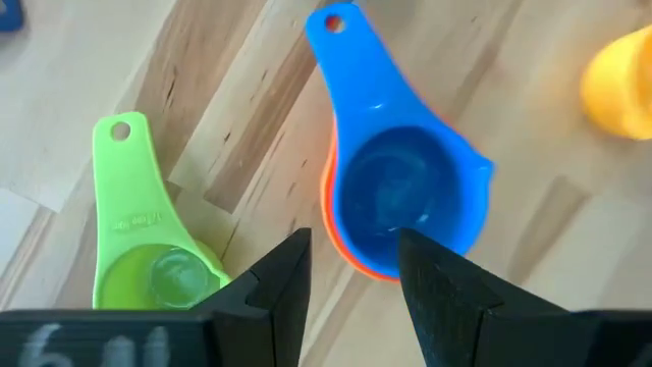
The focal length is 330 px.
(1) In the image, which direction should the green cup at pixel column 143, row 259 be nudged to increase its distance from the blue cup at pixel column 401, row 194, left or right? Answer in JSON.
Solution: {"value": "left"}
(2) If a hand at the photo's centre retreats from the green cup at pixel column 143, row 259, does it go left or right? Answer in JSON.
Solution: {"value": "right"}
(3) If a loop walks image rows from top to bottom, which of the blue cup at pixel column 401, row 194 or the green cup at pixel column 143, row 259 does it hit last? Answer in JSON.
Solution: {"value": "the green cup"}
